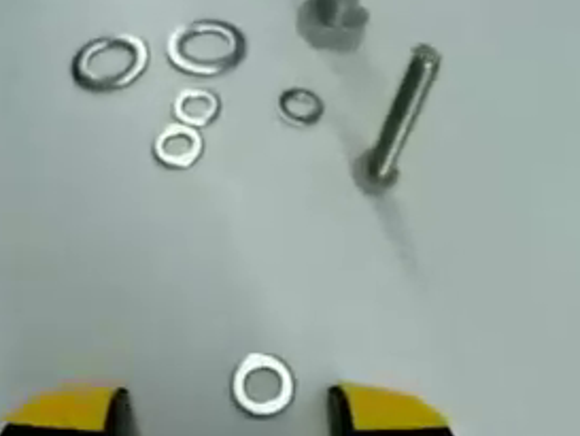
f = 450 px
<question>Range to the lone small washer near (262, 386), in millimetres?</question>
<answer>125 millimeters.</answer>
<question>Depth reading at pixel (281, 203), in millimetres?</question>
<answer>153 millimeters.</answer>
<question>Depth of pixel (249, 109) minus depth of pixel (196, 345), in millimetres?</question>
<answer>42 millimeters.</answer>
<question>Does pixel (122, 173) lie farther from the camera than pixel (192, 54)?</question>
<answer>No.</answer>
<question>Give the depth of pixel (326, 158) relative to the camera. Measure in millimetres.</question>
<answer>163 millimeters.</answer>
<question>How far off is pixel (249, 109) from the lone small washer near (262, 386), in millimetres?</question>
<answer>102 millimeters.</answer>
